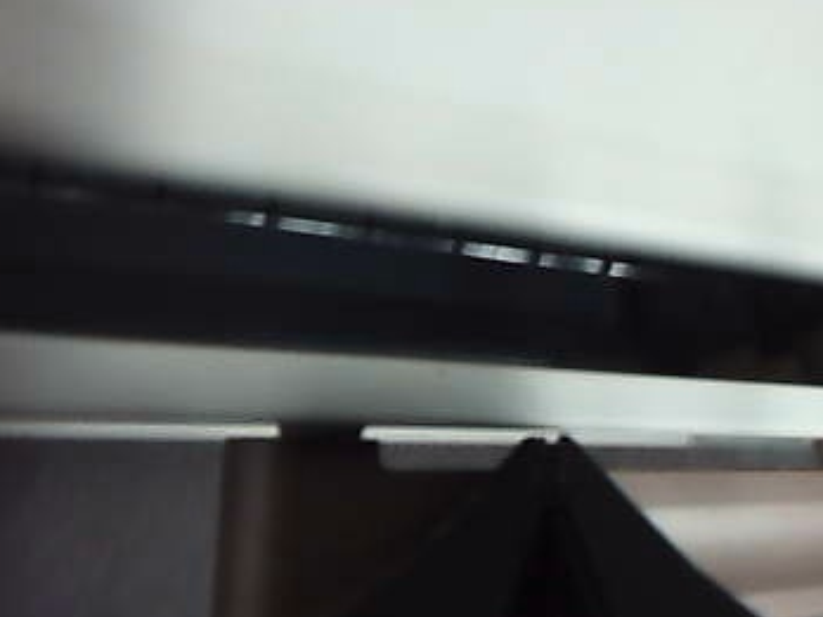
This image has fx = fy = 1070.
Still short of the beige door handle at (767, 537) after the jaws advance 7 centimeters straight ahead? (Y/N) N
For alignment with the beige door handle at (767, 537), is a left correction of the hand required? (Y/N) N
